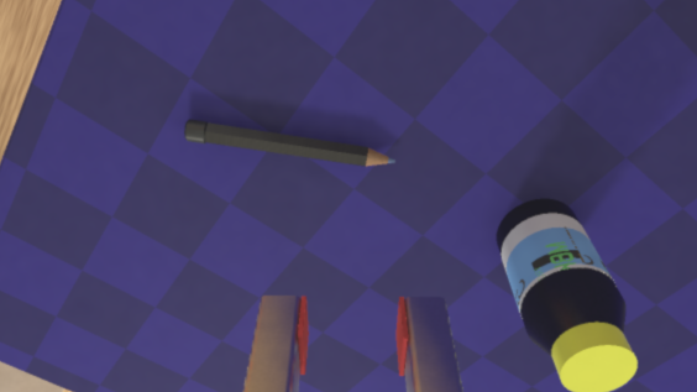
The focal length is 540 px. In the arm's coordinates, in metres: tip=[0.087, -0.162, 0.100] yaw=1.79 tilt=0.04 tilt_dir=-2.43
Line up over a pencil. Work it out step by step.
Pencil: at (282, 143)
Going straight down, the gripper lands at: (356, 137)
Gap right in the picture ≈ -0.037 m
Gap up in the picture ≈ 0.001 m
Picture right, in the arm's axes = (cos(yaw), sin(yaw)) = (cos(1.79), sin(1.79)) = (-0.217, 0.976)
Picture up, in the arm's axes = (-sin(yaw), cos(yaw)) = (-0.976, -0.217)
Move = gap right × picture right + gap up × picture up = -0.037 × (-0.217, 0.976) + 0.001 × (-0.976, -0.217) = (0.007, -0.036) m
Target = tip + move = (0.087, -0.162) + (0.007, -0.036) = (0.094, -0.198) m
Length of the move = √(0.007² + (-0.036)²) = 0.037 m
Lined up to begin with (within 0.02 m)? 0.037 ≥ 0.02, so no
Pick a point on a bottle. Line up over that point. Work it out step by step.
Bottle: at (566, 295)
Going straight down, the gripper lands at: (356, 137)
Gap right in the picture ≈ 0.091 m
Gap up in the picture ≈ -0.038 m
Picture right, in the arm's axes = (cos(yaw), sin(yaw)) = (cos(1.79), sin(1.79)) = (-0.217, 0.976)
Picture up, in the arm's axes = (-sin(yaw), cos(yaw)) = (-0.976, -0.217)
Move = gap right × picture right + gap up × picture up = 0.091 × (-0.217, 0.976) + (-0.038) × (-0.976, -0.217) = (0.017, 0.097) m
Target = tip + move = (0.087, -0.162) + (0.017, 0.097) = (0.104, -0.065) m
Length of the move = √(0.017² + 0.097²) = 0.098 m
Lined up to begin with (within 0.02 m)? 0.098 ≥ 0.02, so no
